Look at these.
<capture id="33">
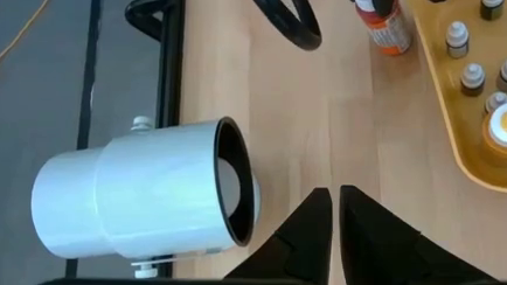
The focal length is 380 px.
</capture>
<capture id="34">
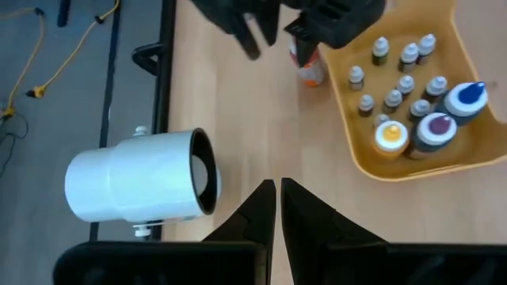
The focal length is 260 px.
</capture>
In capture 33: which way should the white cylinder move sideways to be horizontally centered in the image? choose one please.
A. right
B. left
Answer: A
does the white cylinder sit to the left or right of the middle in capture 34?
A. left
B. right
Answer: A
